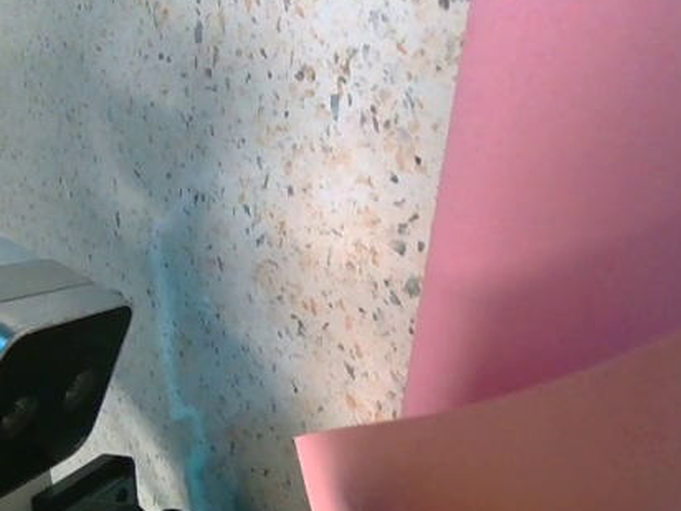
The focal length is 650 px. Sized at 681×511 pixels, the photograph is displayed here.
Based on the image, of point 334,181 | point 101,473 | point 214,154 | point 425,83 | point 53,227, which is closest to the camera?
point 425,83

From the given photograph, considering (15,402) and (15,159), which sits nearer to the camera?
(15,402)

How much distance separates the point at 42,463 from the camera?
13.9cm

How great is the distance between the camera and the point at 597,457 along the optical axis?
0.070 metres

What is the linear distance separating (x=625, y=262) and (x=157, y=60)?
0.140m

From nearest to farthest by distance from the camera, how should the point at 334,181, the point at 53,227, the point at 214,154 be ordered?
the point at 334,181 → the point at 214,154 → the point at 53,227

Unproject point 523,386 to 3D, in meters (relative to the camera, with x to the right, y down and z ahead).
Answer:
(0.024, 0.017, 0.083)

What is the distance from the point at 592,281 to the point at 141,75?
0.487 ft

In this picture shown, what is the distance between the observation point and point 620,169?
0.233 feet

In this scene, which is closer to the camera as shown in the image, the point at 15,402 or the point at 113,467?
the point at 15,402

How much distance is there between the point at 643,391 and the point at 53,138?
253mm

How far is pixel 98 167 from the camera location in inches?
8.89

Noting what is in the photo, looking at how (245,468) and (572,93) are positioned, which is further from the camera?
(245,468)

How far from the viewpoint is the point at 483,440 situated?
76mm

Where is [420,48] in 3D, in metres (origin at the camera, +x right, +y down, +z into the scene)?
(0.012, -0.031, 0.101)

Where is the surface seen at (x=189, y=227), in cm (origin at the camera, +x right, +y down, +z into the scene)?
(-4.1, -0.7, 17.5)

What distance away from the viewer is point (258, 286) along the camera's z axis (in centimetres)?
15.0

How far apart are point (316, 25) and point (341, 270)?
0.044 metres

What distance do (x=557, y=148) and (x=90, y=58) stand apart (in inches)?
7.19

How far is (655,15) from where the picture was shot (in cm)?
6.7

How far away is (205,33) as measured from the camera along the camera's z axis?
0.152 metres

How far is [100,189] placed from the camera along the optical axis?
22.8 cm
